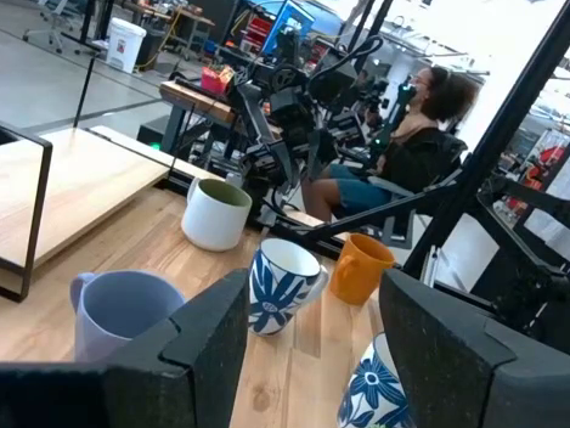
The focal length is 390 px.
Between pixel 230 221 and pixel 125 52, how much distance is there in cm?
518.1

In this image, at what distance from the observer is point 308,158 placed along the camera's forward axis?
2.078ft

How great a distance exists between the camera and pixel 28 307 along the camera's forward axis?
400 mm

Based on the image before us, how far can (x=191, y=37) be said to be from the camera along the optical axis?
496.2cm

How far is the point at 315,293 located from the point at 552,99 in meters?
4.86

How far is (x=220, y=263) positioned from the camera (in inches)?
24.69

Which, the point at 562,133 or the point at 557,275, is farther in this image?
the point at 562,133

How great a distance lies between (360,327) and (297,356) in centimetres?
16.2

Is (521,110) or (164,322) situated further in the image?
(521,110)

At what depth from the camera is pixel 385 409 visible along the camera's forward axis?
37.4cm

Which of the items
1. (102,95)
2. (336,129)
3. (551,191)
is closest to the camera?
(336,129)

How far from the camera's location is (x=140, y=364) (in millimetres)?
58

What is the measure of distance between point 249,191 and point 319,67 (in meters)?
0.27

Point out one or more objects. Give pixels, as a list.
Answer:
- seated person (415, 141)

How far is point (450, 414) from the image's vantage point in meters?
0.07

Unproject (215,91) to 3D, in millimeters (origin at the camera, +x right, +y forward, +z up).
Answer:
(-340, 1935, 599)

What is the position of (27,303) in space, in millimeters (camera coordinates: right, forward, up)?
(-268, 405, -93)

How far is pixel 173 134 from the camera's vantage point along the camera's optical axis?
6.208 ft
